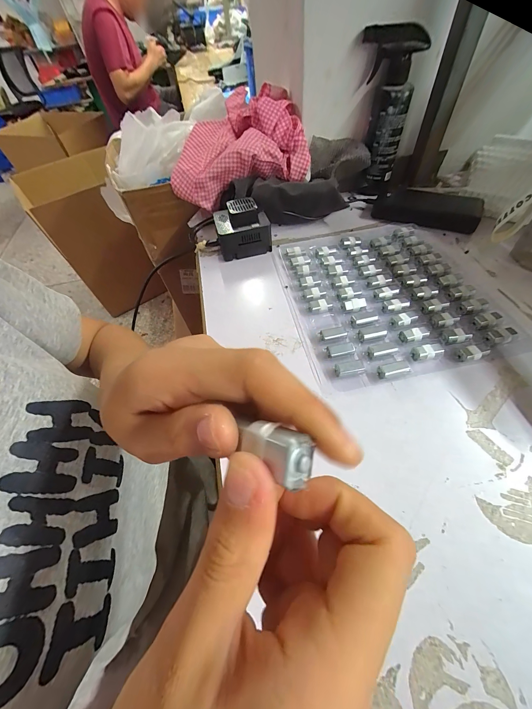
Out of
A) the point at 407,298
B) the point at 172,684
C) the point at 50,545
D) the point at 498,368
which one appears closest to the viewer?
the point at 172,684

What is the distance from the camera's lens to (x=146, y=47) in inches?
55.45

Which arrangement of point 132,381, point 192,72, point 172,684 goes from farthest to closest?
point 192,72 → point 132,381 → point 172,684

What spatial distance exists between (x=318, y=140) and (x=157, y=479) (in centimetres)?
55.9

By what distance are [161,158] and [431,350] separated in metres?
0.553

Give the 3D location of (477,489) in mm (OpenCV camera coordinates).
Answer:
(170, 108, 215)

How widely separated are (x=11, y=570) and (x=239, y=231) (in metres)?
0.392

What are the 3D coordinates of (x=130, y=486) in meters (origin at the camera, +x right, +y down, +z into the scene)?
(-0.116, 0.114, 0.231)

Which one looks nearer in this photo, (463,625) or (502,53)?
(463,625)

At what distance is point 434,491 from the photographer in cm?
21.7

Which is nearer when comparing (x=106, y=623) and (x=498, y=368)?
(x=106, y=623)

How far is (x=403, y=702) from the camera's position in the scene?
6.12 inches

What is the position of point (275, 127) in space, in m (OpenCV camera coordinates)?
(0.016, -0.367, 0.433)

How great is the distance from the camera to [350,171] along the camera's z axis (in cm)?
47.4

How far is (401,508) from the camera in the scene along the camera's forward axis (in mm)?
211

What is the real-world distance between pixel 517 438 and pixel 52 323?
426 mm

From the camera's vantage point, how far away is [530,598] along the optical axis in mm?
177

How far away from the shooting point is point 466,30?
0.352 m

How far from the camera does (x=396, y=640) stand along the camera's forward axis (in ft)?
0.559

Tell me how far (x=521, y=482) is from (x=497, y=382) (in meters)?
0.094

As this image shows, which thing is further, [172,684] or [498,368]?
[498,368]

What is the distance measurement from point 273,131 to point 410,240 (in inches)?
11.05

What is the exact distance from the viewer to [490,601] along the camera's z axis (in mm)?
178
